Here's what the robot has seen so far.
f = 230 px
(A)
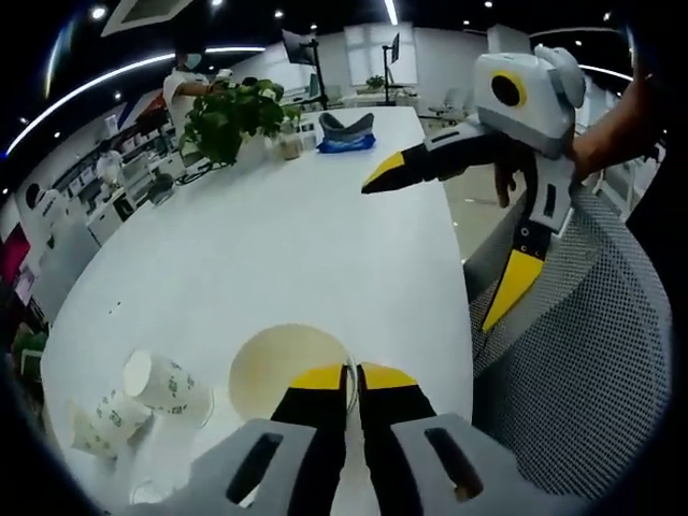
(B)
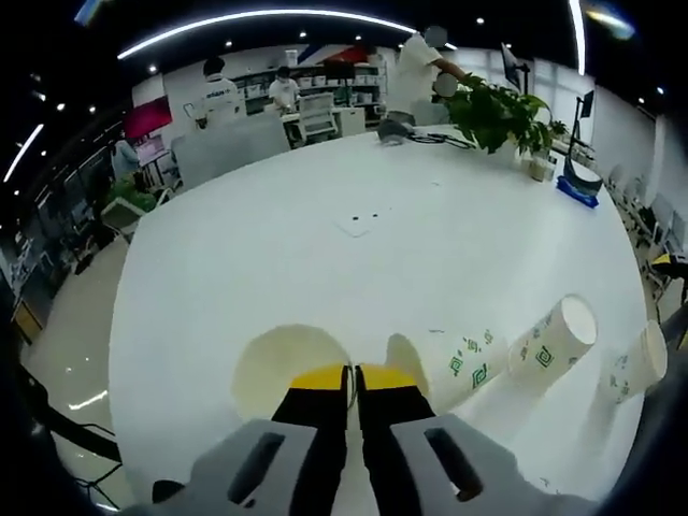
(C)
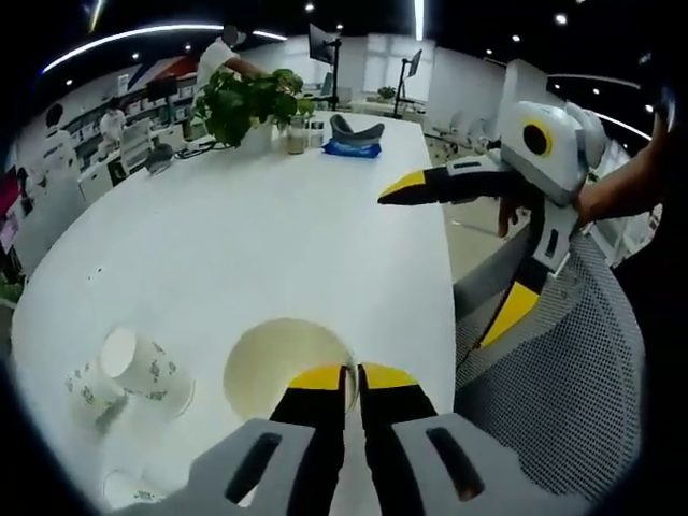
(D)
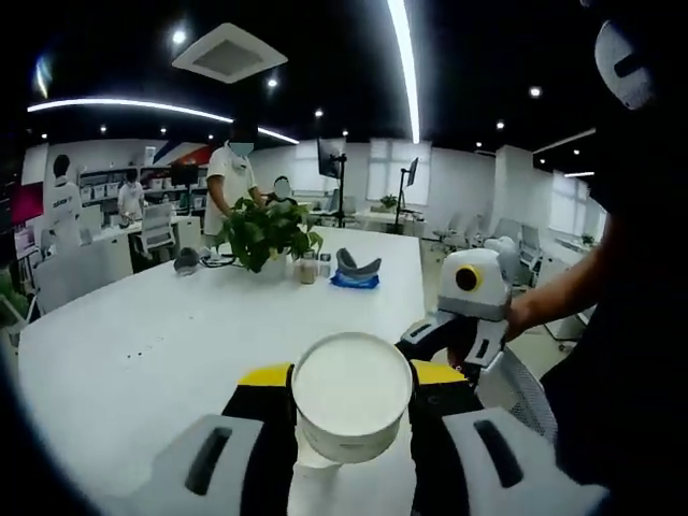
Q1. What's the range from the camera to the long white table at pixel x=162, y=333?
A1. 16.4 inches

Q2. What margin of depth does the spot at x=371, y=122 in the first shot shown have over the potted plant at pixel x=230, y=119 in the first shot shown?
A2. 4.6 inches

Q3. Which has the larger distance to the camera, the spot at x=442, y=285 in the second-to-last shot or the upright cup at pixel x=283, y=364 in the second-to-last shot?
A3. The spot at x=442, y=285 in the second-to-last shot

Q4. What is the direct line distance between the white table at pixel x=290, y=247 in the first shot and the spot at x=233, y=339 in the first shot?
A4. 6.3 inches

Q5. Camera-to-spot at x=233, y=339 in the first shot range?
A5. 9.0 inches

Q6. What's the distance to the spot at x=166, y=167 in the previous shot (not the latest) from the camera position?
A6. 23.5 inches

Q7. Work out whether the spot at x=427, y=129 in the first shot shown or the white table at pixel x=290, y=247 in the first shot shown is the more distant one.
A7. The spot at x=427, y=129 in the first shot shown

